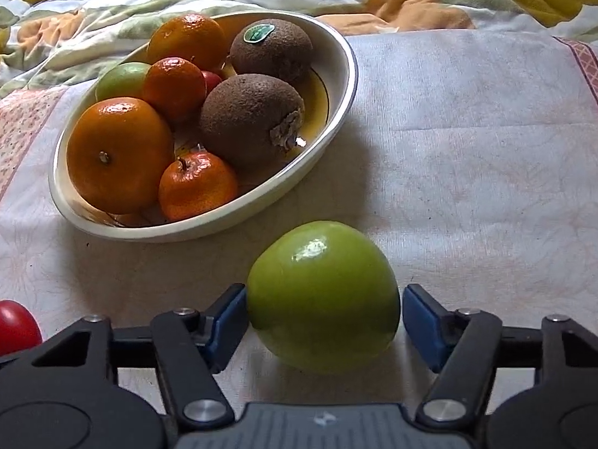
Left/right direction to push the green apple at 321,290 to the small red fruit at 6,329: left.
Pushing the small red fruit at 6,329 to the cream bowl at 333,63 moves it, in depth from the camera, farther
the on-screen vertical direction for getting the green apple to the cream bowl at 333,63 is up
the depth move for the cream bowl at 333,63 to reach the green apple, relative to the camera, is closer
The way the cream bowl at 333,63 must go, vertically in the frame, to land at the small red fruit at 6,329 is down.
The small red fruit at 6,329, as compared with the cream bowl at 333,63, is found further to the left in the image.
